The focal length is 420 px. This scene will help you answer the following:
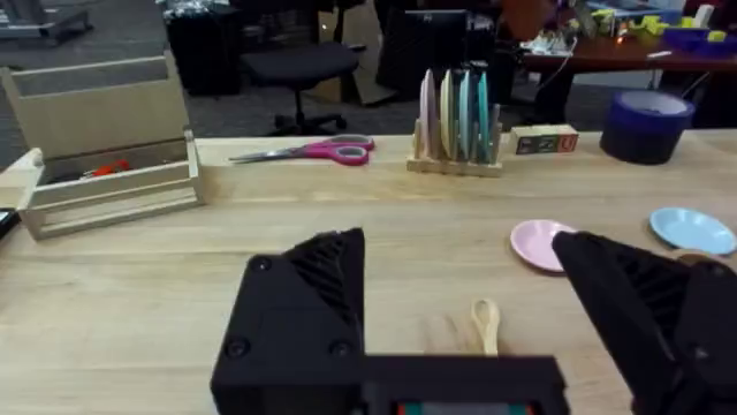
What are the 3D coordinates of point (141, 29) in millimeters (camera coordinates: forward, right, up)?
(4432, -2370, 1925)

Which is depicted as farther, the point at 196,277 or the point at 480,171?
the point at 480,171

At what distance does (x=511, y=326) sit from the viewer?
0.366 m

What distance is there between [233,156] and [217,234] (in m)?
0.182

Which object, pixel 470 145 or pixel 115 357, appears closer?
pixel 115 357

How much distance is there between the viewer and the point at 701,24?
1504mm

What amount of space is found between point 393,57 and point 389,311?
268.3cm

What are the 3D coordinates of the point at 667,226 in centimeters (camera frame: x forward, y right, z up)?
(46.8, 33.7, -1.7)

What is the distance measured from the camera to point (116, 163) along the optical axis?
0.529 m

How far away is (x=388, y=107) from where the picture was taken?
2869 millimetres

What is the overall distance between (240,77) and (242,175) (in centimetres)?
284.3

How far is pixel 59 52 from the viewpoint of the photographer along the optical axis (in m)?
3.784

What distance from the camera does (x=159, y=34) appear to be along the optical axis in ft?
13.941

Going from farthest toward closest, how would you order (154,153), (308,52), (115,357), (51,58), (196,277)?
(51,58) > (308,52) > (154,153) > (196,277) > (115,357)

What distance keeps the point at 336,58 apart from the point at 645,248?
5.894ft

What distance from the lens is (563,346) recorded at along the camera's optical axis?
13.77 inches

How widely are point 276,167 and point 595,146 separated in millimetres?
471

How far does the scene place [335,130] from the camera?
2.497m

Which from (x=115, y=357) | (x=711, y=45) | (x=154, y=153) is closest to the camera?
(x=115, y=357)

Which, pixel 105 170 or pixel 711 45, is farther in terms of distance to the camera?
pixel 711 45

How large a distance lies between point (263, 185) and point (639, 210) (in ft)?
1.526

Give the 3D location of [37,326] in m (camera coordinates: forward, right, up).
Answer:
(0.371, -0.290, -0.102)

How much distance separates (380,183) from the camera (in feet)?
1.804
